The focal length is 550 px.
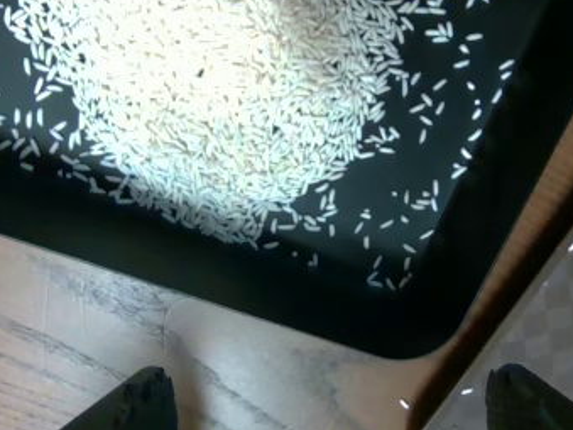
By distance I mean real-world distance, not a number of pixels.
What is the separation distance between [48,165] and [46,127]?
0.015 meters

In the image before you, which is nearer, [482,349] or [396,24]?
[396,24]

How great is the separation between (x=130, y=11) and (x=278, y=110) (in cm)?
6.6

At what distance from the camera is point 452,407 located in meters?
0.272

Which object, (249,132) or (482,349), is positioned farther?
(482,349)

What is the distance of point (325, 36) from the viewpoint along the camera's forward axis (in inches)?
8.40

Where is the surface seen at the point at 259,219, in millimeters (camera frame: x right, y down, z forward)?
(-11, 2, 238)

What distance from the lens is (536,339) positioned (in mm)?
262

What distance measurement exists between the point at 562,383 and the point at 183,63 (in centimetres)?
23.8

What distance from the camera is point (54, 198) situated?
229mm

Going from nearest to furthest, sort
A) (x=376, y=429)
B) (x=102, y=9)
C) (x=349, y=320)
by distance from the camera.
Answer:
(x=102, y=9), (x=349, y=320), (x=376, y=429)

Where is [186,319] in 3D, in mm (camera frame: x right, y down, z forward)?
(-45, 47, 256)

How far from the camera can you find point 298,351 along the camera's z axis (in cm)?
26.4

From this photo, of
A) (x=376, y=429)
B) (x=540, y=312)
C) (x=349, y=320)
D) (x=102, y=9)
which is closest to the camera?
(x=102, y=9)

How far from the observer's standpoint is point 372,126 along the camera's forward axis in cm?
22.6

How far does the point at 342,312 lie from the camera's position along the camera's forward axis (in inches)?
9.43

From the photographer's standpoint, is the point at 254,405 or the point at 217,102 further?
the point at 254,405

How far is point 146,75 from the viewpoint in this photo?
0.215 m

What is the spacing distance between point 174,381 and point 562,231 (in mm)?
195

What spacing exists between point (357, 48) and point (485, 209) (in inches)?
3.28

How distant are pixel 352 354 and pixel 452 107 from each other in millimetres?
125

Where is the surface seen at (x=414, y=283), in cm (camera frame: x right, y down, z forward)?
(5.9, 3.1, 24.7)

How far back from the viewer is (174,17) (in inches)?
8.24
